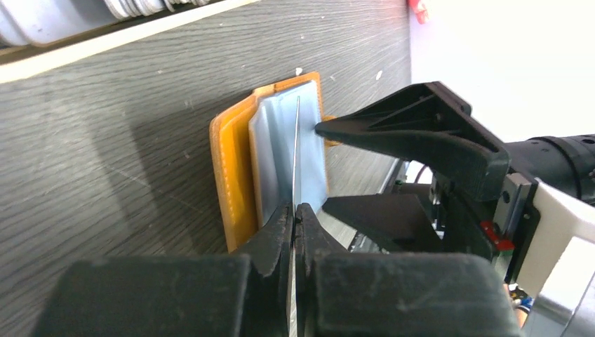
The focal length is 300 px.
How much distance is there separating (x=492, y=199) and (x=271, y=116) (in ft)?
0.371

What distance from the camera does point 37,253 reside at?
8.7 cm

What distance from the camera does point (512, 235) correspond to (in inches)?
5.67

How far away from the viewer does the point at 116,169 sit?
0.347 feet

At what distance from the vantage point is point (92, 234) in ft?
0.326

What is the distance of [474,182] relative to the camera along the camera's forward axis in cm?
13.2

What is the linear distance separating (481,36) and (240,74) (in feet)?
2.054

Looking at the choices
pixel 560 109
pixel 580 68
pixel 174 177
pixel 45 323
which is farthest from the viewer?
pixel 560 109

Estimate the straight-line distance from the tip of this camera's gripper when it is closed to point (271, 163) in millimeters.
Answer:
27

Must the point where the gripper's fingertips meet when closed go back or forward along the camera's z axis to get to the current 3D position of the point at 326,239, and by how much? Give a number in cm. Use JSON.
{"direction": "back", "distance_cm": 5.5}

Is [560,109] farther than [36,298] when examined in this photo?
Yes

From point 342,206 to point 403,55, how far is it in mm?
440

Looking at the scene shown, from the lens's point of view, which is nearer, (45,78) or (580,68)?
(45,78)

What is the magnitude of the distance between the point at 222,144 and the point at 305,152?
8.5 centimetres

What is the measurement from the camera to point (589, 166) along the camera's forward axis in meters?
0.157

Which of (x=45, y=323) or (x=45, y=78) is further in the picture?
(x=45, y=78)

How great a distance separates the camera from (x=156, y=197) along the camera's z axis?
0.120 metres

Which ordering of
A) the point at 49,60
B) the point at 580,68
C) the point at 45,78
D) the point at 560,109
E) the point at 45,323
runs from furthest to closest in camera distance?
the point at 560,109, the point at 580,68, the point at 45,78, the point at 49,60, the point at 45,323

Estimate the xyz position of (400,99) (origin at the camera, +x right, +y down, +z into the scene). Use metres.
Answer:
(0.068, -0.047, 0.201)

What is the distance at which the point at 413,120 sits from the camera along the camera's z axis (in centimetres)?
18.6

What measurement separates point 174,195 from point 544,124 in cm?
74.3

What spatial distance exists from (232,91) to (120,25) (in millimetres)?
76

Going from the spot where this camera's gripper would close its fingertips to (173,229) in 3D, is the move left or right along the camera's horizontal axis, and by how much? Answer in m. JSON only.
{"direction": "left", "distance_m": 0.050}

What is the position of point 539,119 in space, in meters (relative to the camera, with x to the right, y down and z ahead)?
(0.495, -0.104, 0.611)

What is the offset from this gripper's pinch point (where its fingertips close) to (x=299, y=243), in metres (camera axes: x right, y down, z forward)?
(0.003, 0.004, -0.058)

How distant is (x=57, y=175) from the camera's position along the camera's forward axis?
90mm

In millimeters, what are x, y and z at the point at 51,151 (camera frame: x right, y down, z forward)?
(-73, -6, 89)
